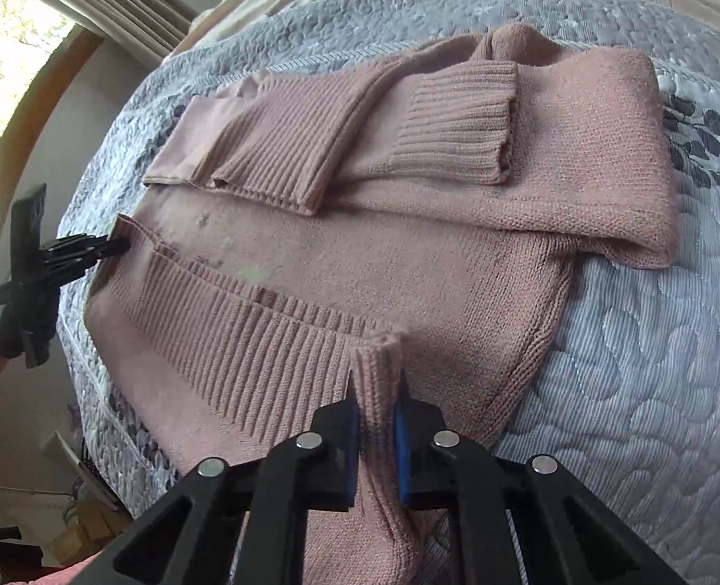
### Compared with the ribbed hem at 230,327, is pixel 124,452 closer to the camera?
no

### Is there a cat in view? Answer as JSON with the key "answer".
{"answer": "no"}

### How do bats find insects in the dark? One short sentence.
Many bats make high-pitched calls and listen for the echoes.

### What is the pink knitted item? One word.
Sweater

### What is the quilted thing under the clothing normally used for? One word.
Sleeping

